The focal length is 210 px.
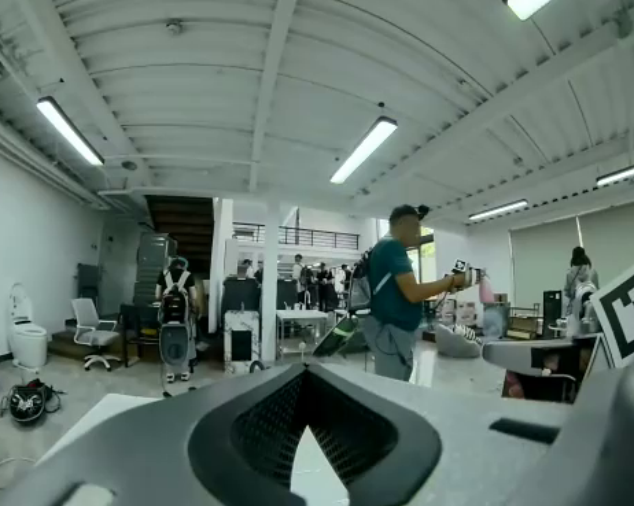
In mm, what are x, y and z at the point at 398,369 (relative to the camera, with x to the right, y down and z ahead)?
(486, 682, 1070)

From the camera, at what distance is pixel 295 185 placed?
3499 millimetres

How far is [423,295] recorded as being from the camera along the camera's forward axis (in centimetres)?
103.6

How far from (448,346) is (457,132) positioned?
3.228 metres

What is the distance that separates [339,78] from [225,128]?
4.352 feet

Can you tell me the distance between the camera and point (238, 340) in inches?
98.60

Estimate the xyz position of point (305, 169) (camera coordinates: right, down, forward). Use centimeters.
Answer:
(-16.9, -124.9, 298.3)

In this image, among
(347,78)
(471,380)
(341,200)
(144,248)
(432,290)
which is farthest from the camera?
(341,200)

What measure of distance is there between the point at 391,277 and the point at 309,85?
1733mm

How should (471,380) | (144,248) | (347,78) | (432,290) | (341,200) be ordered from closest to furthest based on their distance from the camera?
(432,290) → (347,78) → (471,380) → (144,248) → (341,200)

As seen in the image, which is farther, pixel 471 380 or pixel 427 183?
pixel 427 183

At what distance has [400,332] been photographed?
3.597 feet

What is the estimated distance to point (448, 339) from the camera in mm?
3048

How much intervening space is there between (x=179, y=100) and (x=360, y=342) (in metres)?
4.502

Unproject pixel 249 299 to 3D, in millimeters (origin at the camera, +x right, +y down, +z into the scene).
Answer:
(-1138, 777, 3307)

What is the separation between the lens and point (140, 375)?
72.88 inches

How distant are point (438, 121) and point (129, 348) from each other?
5122 mm

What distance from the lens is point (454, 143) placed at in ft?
6.094

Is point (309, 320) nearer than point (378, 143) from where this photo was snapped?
No

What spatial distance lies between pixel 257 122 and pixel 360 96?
989 millimetres

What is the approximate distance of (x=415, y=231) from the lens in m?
1.296

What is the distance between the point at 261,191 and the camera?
3.419 metres
